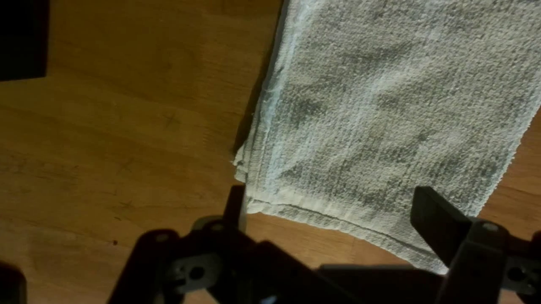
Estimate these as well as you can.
> Estimate the true distance between point [520, 71] and the box located at [20, 42].
A) 190 millimeters
B) 101 millimeters
C) 358 millimeters
D) 53 millimeters
C)
> Need depth of point [520, 71] from the camera.
A) 411 millimeters
B) 112 millimeters
C) 215 millimeters
D) 786 millimeters
C)
> i need the depth for the box located at [20, 42]
A) 684 millimeters
B) 229 millimeters
C) 395 millimeters
D) 132 millimeters
B)
> I need to know: is point [411, 142] over 100 millimeters from the camera?
A) Yes
B) No
A)
> I need to know which is nearer the camera, point [351, 56] or point [3, 116].
A) point [3, 116]
B) point [351, 56]
B)
> Distance of point [230, 145] from the lens?
A) 447 millimeters
B) 266 millimeters
C) 158 millimeters
D) 94 millimeters
B)
> I want to know how far point [318, 95] is from the camera.
A) 454 millimeters
B) 233 millimeters
B)
> How far does point [123, 46] lie from the point of view of this shot?
A) 248 millimeters
B) 517 millimeters
C) 57 millimeters
D) 119 millimeters
A)
